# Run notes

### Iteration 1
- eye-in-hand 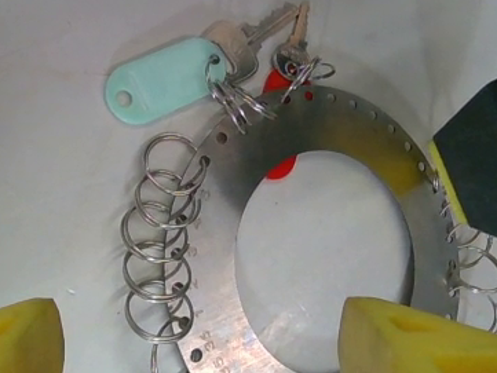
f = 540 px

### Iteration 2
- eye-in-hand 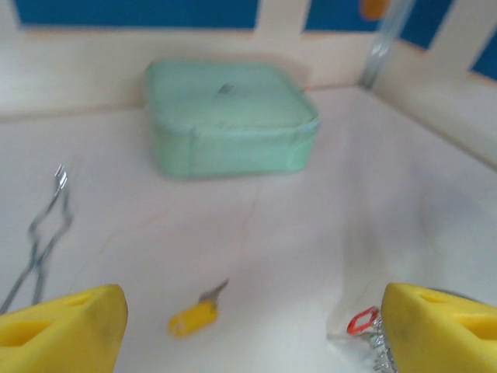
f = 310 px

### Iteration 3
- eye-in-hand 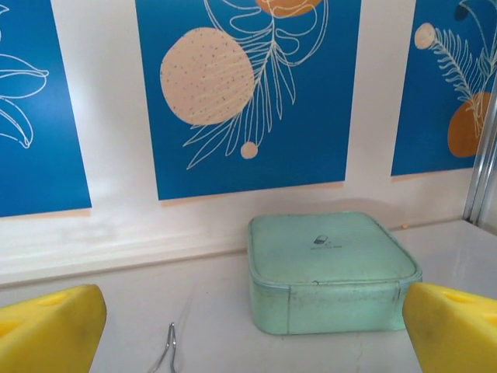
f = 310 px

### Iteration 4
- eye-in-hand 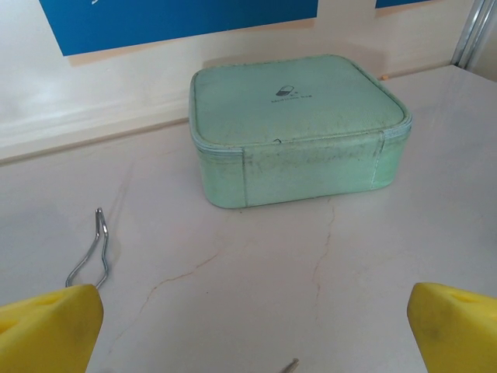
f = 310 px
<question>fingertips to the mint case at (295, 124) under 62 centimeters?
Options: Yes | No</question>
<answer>Yes</answer>
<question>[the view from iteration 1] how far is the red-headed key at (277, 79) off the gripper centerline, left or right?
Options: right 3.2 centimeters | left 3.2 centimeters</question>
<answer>right 3.2 centimeters</answer>
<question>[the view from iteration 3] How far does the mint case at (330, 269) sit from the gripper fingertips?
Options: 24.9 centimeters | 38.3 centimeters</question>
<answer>38.3 centimeters</answer>
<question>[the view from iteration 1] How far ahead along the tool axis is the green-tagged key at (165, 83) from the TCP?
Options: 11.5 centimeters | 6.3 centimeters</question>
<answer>11.5 centimeters</answer>
